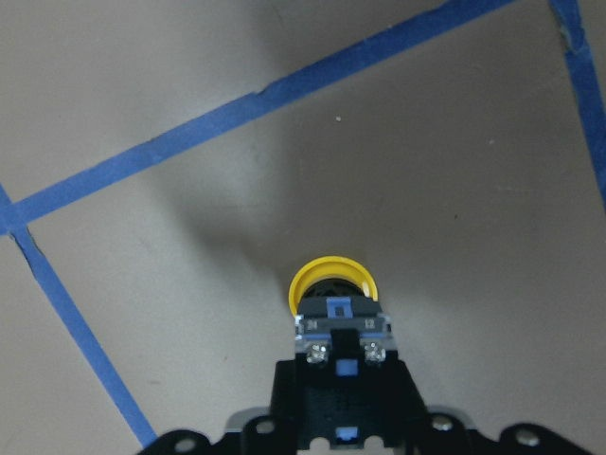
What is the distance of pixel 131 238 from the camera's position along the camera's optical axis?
0.196 m

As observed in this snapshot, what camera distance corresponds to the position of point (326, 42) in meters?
0.173

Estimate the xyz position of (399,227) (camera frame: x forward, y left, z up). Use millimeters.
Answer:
(192, -40, 0)

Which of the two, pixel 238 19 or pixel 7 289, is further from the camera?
pixel 7 289

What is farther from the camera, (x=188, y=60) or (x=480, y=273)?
(x=480, y=273)

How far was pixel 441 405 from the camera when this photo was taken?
216mm

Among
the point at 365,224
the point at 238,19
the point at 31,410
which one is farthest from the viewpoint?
the point at 31,410

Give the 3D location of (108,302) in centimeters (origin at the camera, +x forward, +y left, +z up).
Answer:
(20.4, 9.3, -3.5)

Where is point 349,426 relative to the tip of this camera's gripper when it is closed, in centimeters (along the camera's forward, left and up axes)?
(-4.0, 0.0, 0.4)

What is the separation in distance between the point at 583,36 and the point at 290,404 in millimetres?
176

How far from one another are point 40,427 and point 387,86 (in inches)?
9.35

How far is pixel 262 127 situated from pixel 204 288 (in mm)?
78

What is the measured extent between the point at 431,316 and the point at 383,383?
0.082 meters

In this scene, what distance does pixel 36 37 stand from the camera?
0.175 m

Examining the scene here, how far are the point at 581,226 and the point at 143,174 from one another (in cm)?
19.2

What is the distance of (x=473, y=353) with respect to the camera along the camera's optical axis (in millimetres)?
208

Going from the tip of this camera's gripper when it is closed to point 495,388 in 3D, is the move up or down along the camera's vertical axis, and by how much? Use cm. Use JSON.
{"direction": "down", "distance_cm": 2.0}

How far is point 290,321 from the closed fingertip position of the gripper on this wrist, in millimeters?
51

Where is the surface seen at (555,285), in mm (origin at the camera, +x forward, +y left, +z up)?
(198, -113, -27)

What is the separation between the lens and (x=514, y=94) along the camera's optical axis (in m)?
0.177

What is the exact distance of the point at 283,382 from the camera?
0.459 ft

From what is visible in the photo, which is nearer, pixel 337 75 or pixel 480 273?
pixel 337 75

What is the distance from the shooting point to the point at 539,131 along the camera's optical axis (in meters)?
0.181

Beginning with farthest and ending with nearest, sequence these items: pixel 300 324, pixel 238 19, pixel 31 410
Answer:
1. pixel 31 410
2. pixel 238 19
3. pixel 300 324

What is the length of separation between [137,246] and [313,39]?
0.117 m

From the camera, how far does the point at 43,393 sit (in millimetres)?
218

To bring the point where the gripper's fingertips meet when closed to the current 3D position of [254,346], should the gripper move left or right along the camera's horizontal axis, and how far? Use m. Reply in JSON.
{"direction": "left", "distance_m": 0.037}
